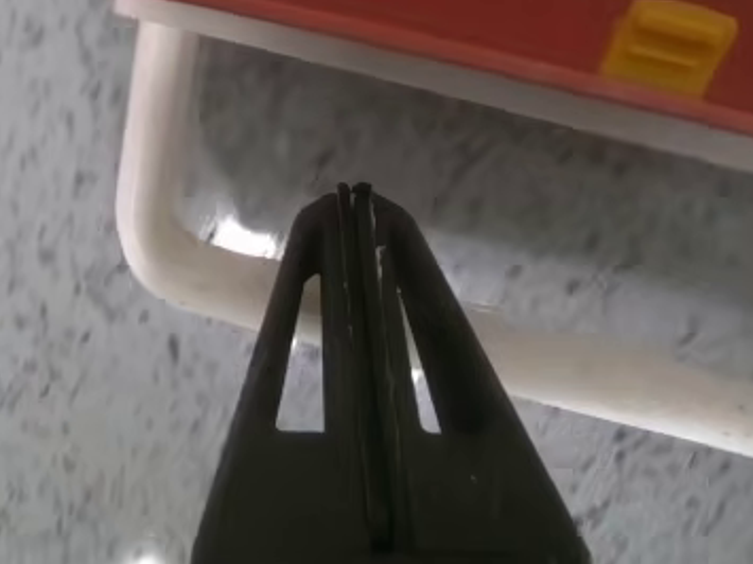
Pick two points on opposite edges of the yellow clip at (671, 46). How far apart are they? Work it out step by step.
True size ≈ 1.9 cm
Endpoints: (614, 31), (721, 59)
Apparent size = √((721 - 614)² + (59 - 31)²) = 111 px
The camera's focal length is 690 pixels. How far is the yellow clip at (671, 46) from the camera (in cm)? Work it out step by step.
Depth = focal length × true size / apparent size = 690 × 1.9 / 111 = 11.8 cm
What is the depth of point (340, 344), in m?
0.091
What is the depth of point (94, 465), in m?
0.188
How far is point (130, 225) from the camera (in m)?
0.153
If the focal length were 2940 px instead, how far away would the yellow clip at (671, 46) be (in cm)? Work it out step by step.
Depth = focal length × true size / apparent size = 2940 × 1.9 / 111 = 50.3 cm
